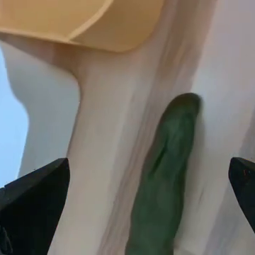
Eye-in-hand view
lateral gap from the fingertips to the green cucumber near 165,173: Right: 1.3 cm.
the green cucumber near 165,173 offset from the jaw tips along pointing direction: 3.0 cm.
